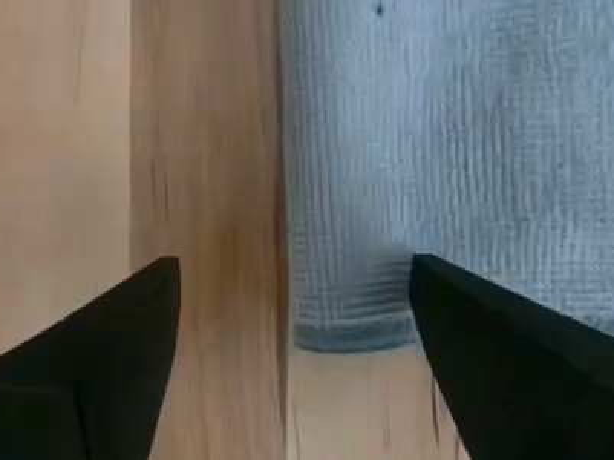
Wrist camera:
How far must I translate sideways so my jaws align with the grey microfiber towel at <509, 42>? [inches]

Something like 1.9 in to the right.

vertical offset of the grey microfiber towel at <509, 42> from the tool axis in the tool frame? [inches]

Shift 1.9 in up.

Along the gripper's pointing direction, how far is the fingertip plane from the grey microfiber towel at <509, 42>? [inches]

About 0.8 in.

